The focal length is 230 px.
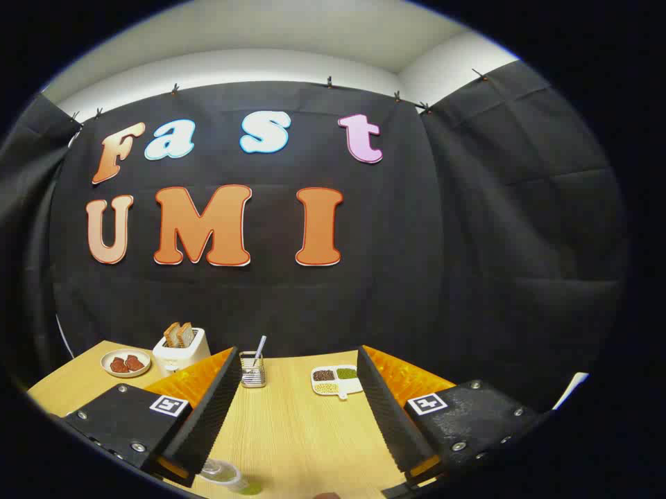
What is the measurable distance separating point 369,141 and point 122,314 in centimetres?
133.2

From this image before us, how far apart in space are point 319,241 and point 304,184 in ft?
0.787

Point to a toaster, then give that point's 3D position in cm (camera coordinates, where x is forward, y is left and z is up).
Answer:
(182, 355), at (40.2, 35.5, -29.5)

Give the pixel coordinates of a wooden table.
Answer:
(294, 430)

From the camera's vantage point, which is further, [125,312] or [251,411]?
[125,312]

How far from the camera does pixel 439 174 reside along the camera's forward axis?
0.946 meters

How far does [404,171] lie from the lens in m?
0.904

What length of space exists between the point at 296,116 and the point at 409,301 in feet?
3.221

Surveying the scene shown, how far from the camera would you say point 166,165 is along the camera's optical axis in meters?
0.643

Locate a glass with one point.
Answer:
(252, 369)

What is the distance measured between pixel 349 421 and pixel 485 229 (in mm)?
908

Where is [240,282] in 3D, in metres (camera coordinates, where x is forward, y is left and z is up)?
(0.707, 0.307, -0.126)

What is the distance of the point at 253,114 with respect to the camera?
734 millimetres

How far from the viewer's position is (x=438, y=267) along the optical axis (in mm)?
915

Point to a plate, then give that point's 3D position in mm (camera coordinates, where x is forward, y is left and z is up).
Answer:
(125,362), at (430, 691, -445)

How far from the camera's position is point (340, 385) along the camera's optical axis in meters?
0.526

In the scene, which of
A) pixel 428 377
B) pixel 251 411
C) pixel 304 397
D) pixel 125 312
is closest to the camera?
pixel 428 377

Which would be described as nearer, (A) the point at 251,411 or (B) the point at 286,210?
(A) the point at 251,411

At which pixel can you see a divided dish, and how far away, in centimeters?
(334,380), 55.6 centimeters

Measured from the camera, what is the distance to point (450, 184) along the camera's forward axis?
0.904 meters

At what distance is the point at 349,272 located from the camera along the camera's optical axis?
0.817m

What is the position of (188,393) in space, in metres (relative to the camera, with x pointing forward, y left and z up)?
(0.068, 0.064, -0.077)

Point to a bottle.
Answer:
[228, 477]
